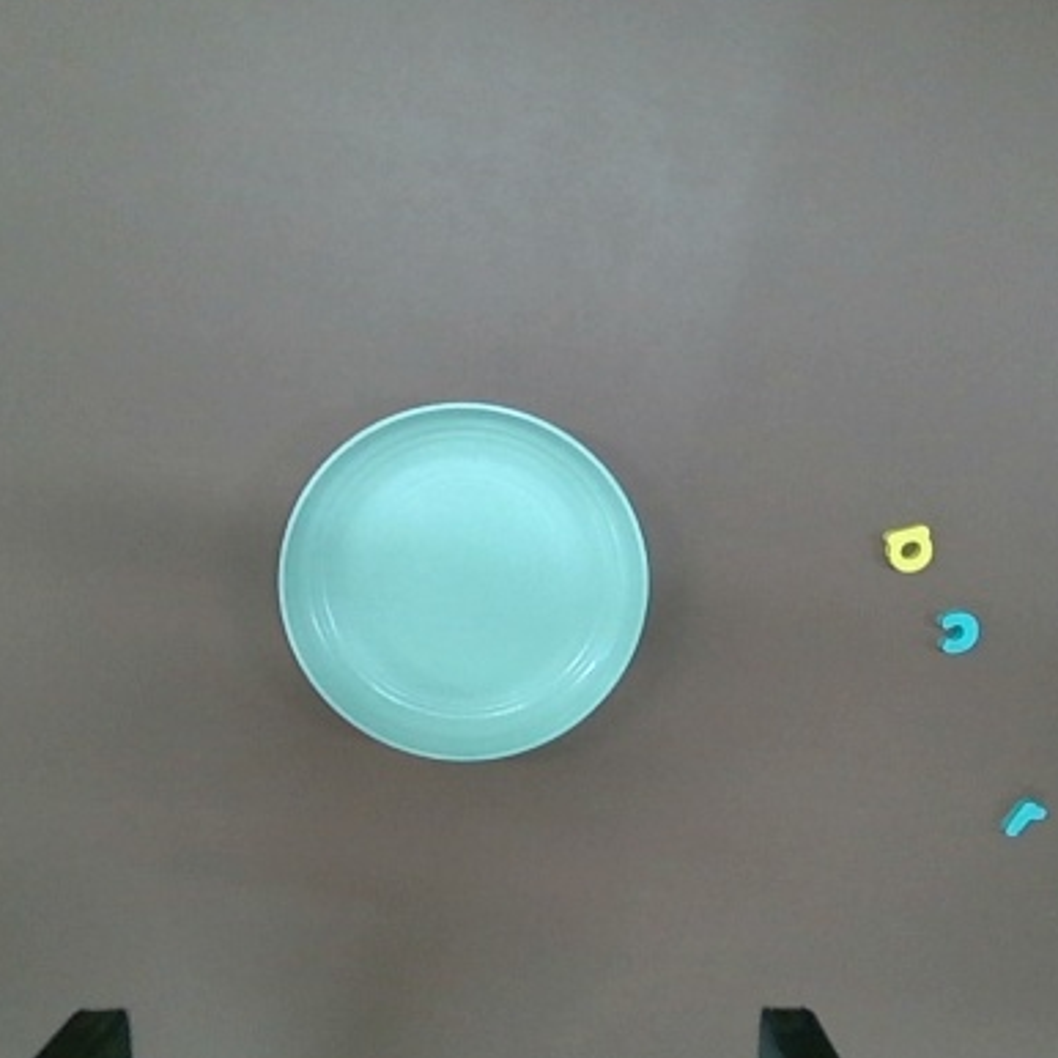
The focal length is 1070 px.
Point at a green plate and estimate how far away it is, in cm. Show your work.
Pixel: (467, 579)
Edge pixels: (278, 582), (650, 582)
Span in pixels = 650 - 278 = 372 px
True span: about 20.1 cm
Distance from the camera = focal length * true span / span in pixels = 1070 * 20.1 / 372 = 57.8 cm
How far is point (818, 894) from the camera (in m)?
0.661
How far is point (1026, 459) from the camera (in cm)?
59.1
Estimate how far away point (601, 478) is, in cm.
56.0
